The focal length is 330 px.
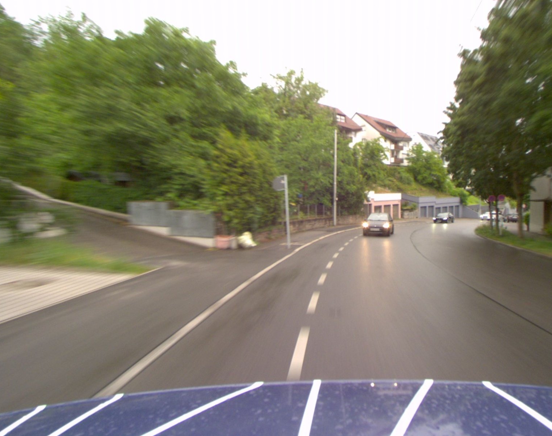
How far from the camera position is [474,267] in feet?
29.4

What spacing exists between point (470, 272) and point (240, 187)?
28.6 feet

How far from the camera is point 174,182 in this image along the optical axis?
48.7 feet

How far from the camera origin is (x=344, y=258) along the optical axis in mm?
11291

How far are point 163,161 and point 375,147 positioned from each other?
1472 inches

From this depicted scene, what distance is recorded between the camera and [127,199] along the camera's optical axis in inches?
658

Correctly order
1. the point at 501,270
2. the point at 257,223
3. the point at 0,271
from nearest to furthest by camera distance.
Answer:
the point at 0,271 < the point at 501,270 < the point at 257,223

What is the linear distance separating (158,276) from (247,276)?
2113mm

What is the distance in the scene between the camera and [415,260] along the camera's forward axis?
10433 millimetres

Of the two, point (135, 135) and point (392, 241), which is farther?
point (392, 241)

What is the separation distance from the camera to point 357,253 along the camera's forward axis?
12.5 metres

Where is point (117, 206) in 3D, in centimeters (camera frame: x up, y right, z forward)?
(53, -747, 1712)

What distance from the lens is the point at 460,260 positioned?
10667 mm

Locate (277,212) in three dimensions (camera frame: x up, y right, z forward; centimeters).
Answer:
(30, 20, 1765)

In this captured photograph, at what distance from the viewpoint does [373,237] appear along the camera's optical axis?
1963 cm

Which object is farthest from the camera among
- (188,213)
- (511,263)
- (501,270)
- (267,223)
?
(267,223)

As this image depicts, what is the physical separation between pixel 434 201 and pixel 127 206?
55487mm

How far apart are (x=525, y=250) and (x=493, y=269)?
5.88 meters

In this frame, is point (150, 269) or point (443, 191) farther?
point (443, 191)

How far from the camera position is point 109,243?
1264 cm

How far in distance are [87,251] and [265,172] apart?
27.5 feet

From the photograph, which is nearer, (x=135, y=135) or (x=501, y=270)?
(x=501, y=270)

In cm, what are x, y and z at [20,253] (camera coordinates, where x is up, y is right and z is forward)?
(-92, -643, 944)
